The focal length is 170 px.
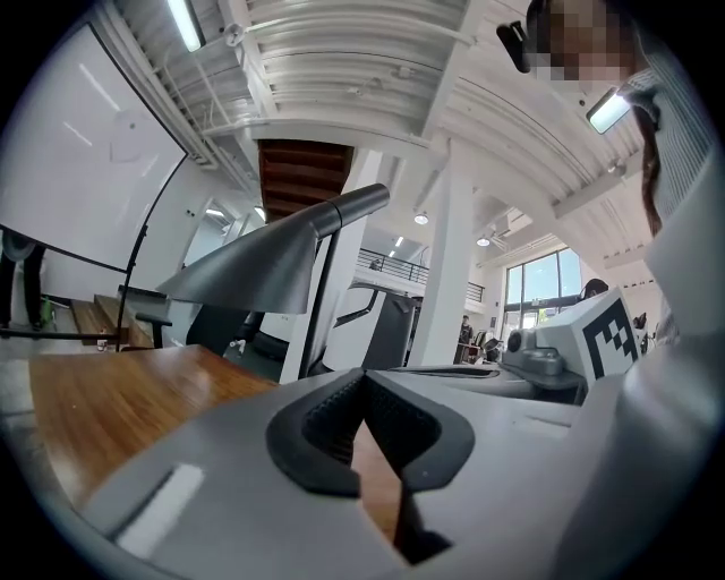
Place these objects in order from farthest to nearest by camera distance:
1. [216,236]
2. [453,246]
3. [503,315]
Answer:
[503,315]
[216,236]
[453,246]

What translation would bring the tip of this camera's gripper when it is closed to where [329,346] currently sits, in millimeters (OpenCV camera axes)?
(-307, 469, 1360)

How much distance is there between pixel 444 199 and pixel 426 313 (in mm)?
998

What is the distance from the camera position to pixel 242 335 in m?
1.889

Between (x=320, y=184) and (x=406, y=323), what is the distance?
6.895 feet

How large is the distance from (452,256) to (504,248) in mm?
8032

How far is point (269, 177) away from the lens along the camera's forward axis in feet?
6.980

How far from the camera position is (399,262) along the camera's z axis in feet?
24.521

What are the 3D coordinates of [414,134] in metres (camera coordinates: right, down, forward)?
(0.497, -1.488, 1.291)

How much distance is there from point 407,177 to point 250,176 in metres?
4.074

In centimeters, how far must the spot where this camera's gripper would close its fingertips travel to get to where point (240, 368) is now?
69.4

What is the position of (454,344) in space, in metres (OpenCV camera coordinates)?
(0.599, 0.373, 1.006)

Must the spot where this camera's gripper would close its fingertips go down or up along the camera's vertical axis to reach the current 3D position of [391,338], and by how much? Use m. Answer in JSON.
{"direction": "down", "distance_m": 0.383}

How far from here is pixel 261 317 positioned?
2148 millimetres

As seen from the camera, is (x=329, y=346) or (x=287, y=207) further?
(x=287, y=207)

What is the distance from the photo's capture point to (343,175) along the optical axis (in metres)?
1.974

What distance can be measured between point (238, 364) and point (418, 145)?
270.8cm

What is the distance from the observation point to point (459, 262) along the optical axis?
1110 mm

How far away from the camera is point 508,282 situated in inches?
272.05

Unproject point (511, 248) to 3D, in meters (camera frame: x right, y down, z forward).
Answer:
(6.516, -1.716, 6.025)

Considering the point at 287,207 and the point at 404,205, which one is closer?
the point at 287,207

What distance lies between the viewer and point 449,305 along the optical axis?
1050 millimetres

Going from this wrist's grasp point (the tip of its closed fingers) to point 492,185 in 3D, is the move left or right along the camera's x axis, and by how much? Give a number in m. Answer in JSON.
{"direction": "right", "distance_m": 1.461}

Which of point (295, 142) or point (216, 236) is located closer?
point (295, 142)

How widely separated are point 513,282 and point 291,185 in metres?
9.345

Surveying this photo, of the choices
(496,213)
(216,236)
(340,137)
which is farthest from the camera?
(496,213)

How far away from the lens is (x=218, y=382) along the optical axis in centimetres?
39.9
